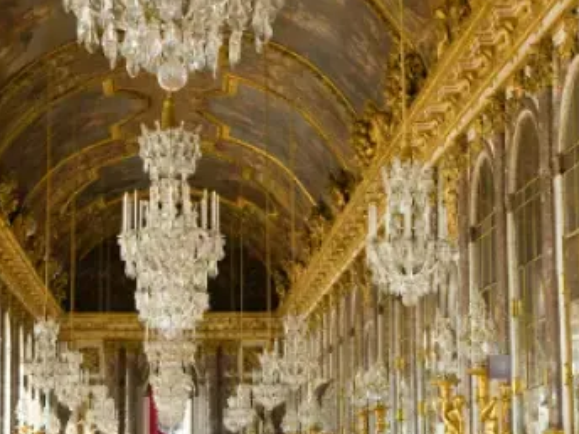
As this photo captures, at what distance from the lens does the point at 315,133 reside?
3724 centimetres

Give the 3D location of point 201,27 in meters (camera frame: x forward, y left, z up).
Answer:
(8.82, 0.49, 1.05)

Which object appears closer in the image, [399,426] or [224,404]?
[399,426]

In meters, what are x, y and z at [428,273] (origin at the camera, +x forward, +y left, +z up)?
(15.30, -1.32, -0.53)

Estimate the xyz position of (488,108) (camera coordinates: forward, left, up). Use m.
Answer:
(22.53, -2.79, 1.53)

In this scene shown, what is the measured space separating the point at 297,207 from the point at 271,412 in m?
14.2

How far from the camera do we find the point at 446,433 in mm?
21234

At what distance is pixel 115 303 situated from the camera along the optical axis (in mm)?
57720

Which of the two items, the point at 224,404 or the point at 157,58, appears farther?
the point at 224,404

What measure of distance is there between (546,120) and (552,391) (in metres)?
3.22

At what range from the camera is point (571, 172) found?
723 inches

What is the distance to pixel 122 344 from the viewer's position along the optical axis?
5642cm

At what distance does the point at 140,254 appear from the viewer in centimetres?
1678

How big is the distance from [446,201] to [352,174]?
30.7ft

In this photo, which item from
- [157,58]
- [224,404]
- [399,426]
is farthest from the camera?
[224,404]

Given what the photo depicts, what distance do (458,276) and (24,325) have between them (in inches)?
938

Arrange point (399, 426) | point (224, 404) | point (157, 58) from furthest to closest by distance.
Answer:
point (224, 404), point (399, 426), point (157, 58)

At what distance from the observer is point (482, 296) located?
76.2 ft

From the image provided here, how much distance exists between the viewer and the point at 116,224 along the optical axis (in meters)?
55.1

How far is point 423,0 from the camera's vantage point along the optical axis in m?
25.3

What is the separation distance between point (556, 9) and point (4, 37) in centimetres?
1436

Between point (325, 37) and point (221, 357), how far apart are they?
1102 inches
